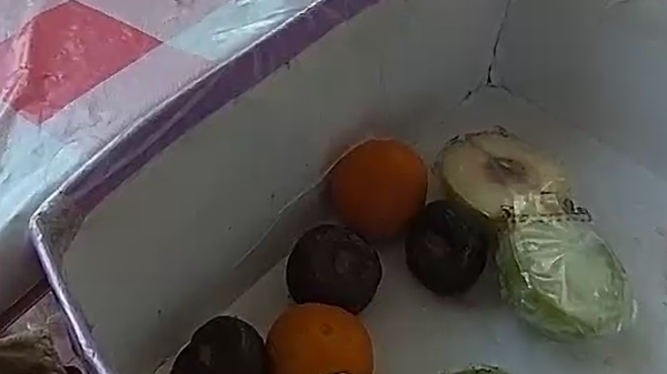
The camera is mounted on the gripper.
**If the dark fruit at (219, 371) stays put, which way does the orange at (379, 180) go to reach it, right or left?**
left

**Is the orange at (379, 180) less than 1 in wide from edge to edge? Write 1 for yes and 0 for no.**
0

**To put the orange at (379, 180) at the dark fruit at (219, 371), which way in the frame must it move? Answer with up or down.**
down

